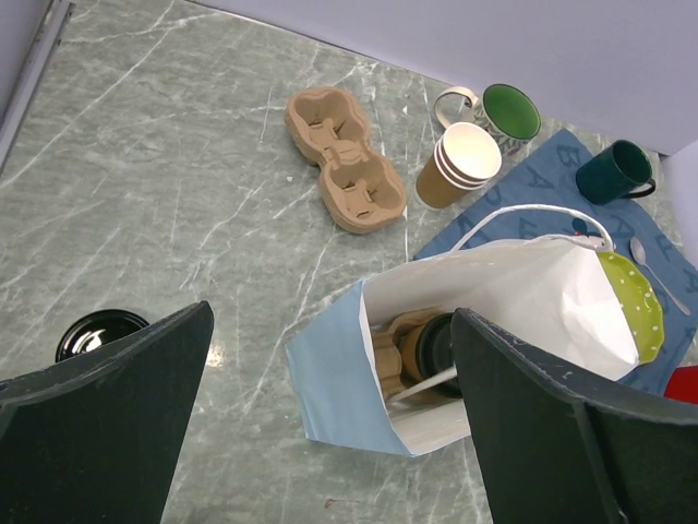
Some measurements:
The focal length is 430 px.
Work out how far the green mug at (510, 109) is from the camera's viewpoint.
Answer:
About 64.6 centimetres
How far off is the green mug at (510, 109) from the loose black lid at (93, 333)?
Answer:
About 62.8 centimetres
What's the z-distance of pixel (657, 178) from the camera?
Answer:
About 88.3 centimetres
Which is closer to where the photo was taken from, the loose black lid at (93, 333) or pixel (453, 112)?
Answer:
The loose black lid at (93, 333)
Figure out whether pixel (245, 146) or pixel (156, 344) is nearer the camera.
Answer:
Pixel (156, 344)
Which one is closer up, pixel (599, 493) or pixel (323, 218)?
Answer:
Pixel (599, 493)
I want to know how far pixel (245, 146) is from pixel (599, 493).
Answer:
About 59.4 centimetres
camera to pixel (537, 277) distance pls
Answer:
About 39.9 centimetres
